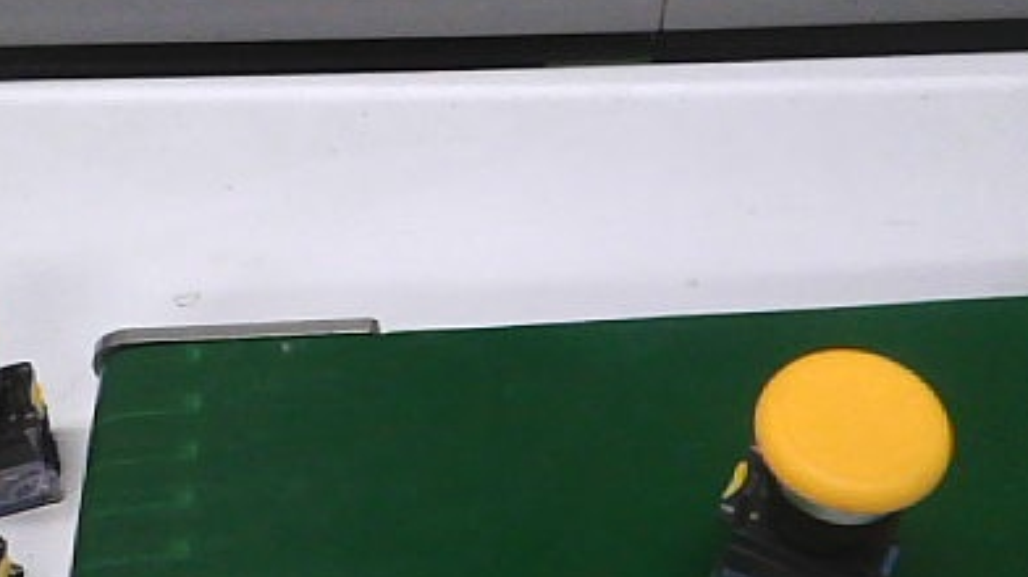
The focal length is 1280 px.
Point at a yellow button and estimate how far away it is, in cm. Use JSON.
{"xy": [850, 428], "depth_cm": 26.4}
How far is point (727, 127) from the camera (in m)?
0.503
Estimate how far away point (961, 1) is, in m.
0.516
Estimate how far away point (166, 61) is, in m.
0.521
